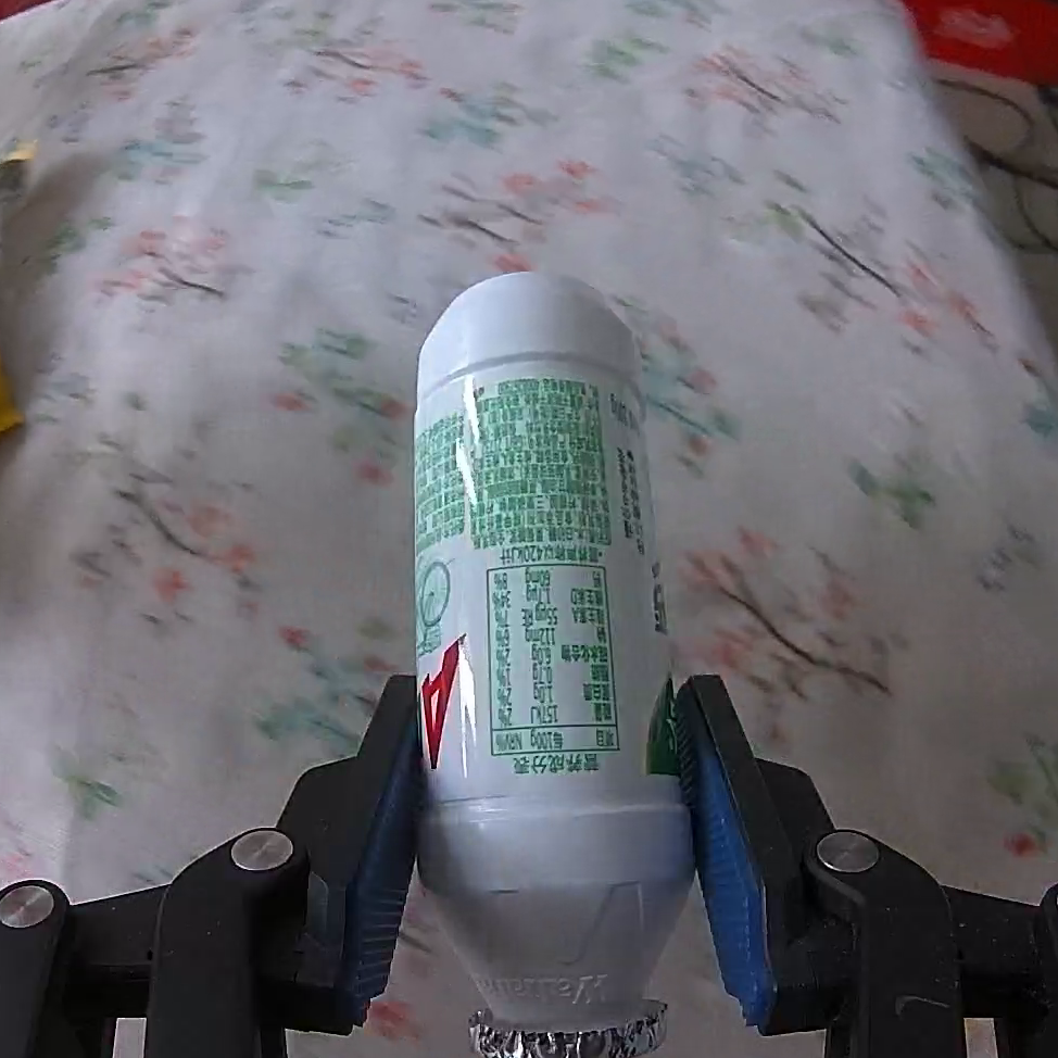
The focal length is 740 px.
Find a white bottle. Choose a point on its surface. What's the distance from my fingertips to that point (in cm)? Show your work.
Where the fingertips would meet: pixel (559, 682), depth ≈ 12.9 cm
White bottle: pixel (557, 851), depth ≈ 8.2 cm
Ahead = object depth - fingertip depth = 8.2 - 12.9 = -4.7 cm
Right of the fingertips ≈ -0.1 cm
Down from the fingertips ≈ 0.9 cm
Straight-line distance = sqrt(ahead^2 + right^2 + down^2) = sqrt((-4.7)^2 + (-0.1)^2 + 0.9^2) = 4.8 cm
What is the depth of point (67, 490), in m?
0.196
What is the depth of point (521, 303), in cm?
11.5
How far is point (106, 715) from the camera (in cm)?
16.6
